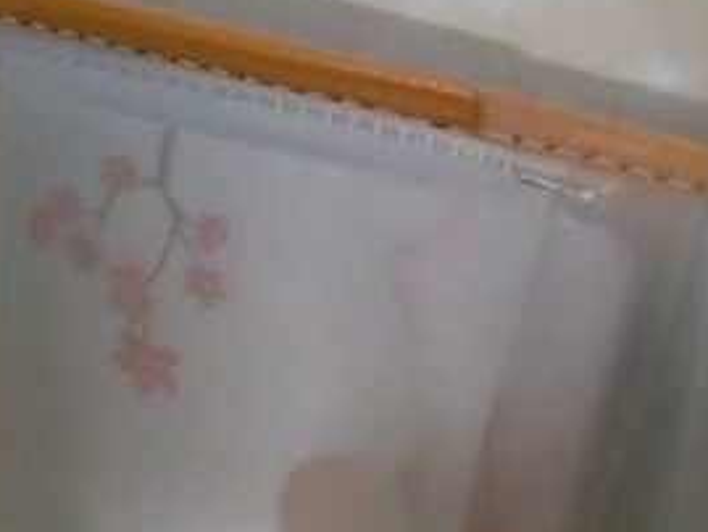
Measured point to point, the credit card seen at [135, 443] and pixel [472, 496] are 3.1cm apart.
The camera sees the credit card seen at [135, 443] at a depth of 9.3cm.
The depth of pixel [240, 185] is 8.7cm.
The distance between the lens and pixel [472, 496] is 8.1cm.
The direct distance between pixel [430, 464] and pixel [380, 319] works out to 1.2cm.
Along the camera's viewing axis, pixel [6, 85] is 9.6cm out.
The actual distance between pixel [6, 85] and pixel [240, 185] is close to 2.5cm.
